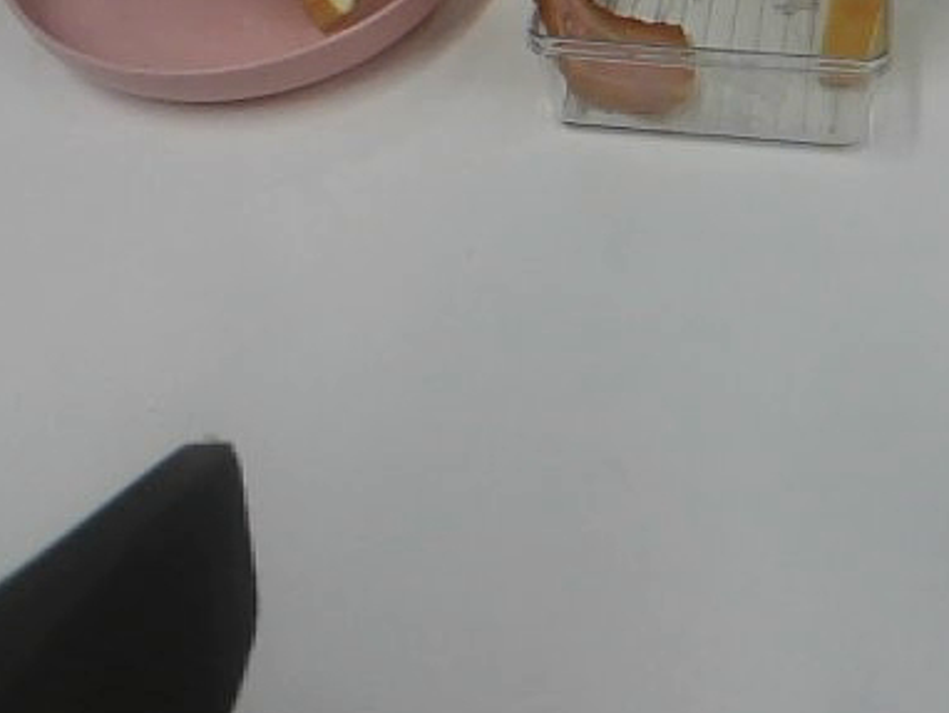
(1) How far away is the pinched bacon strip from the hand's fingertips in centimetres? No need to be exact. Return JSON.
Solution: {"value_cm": 35}
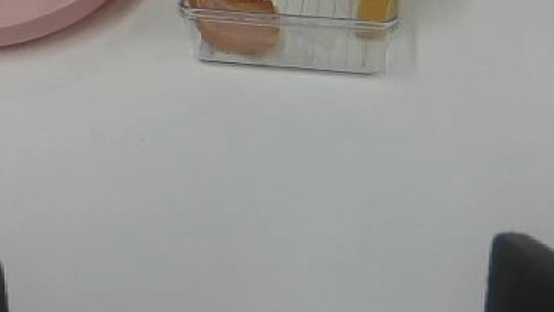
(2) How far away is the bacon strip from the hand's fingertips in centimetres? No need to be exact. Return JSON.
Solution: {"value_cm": 35}
